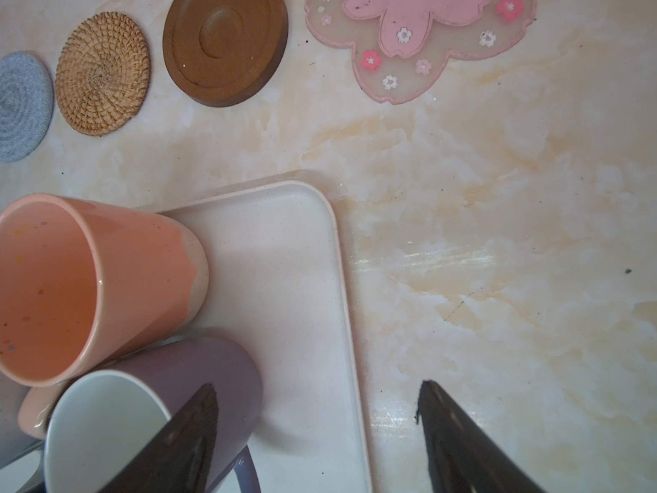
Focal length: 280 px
1. Tell me the horizontal and vertical moves to align the end effector with the grey-blue coaster at (12, 106). (Unit: m)
0.309 m left, 0.077 m up
2. From where this photo was taken, how far away is the tray at (276, 300)? (Unit: m)
0.207 m
3. Tell me how far into the scene the grey-blue coaster at (12, 106) sits, measured from the camera. (Unit: m)
0.283 m
4. Is the tray at (276, 300) on the left or right of the gripper as seen in the photo?
left
